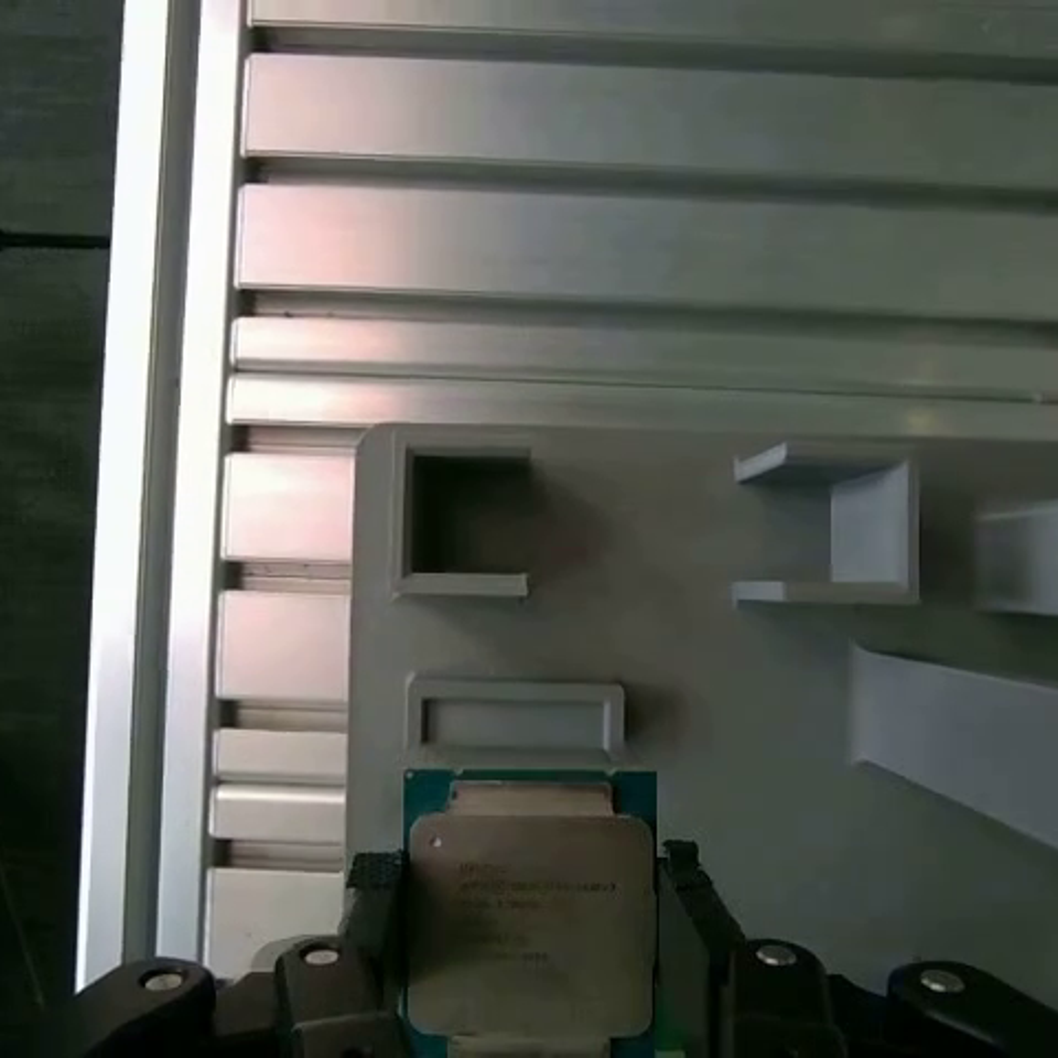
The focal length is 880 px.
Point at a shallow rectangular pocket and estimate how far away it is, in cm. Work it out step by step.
Position in the image: (514, 717)
Endpoints: (405, 711), (625, 719)
Apparent size = √((625 - 405)² + (719 - 711)²) = 220 px
Actual size ≈ 5.8 cm
Depth = focal length · actual size / apparent size = 880 · 5.8 / 220 = 23.2 cm
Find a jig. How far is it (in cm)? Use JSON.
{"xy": [748, 726], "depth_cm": 24.5}
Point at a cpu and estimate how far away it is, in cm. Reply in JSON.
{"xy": [532, 924], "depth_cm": 14.8}
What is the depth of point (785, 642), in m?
0.246
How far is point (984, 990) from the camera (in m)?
0.104
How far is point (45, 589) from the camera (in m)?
1.105
